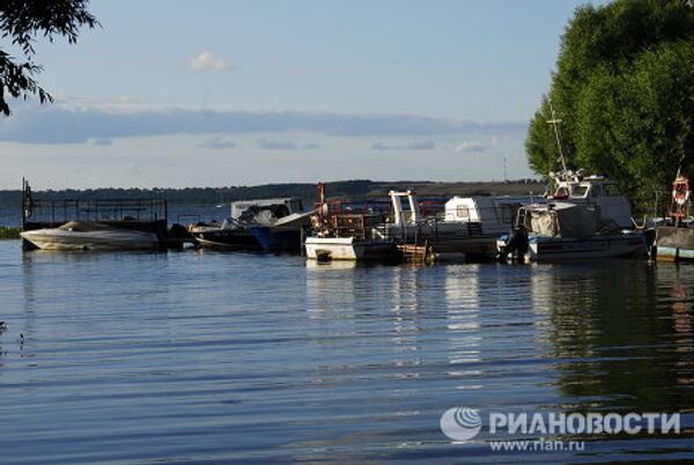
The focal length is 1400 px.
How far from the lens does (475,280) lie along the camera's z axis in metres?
46.4

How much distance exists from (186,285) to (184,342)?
72.1 feet

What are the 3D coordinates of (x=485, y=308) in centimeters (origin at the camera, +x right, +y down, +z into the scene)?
(336, 184, 3416)

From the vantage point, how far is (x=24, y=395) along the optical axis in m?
19.6

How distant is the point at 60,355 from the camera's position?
979 inches

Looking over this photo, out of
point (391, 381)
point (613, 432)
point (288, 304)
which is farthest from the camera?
point (288, 304)

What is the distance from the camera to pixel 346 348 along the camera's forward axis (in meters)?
25.1

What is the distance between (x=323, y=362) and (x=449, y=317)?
931cm

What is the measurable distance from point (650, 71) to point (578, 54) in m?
7.16

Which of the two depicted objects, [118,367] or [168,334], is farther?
[168,334]

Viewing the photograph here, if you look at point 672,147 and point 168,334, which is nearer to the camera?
point 168,334

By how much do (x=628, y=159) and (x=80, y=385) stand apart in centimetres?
5700

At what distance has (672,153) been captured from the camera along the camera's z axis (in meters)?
73.1

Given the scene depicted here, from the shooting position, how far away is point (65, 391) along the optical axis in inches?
782

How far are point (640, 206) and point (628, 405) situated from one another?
5969 centimetres

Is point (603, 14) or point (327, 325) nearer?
point (327, 325)

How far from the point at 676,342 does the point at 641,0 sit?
58.6 metres

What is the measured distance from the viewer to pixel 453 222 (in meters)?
63.4

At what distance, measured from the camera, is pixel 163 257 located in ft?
246

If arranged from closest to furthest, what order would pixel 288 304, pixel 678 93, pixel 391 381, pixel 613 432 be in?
pixel 613 432 → pixel 391 381 → pixel 288 304 → pixel 678 93

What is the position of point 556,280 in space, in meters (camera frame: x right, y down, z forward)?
(6.74, 1.54, 45.12)

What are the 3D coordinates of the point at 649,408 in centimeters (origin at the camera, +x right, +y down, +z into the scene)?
(363, 212, 1688)

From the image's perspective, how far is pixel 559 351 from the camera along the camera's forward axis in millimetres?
23547
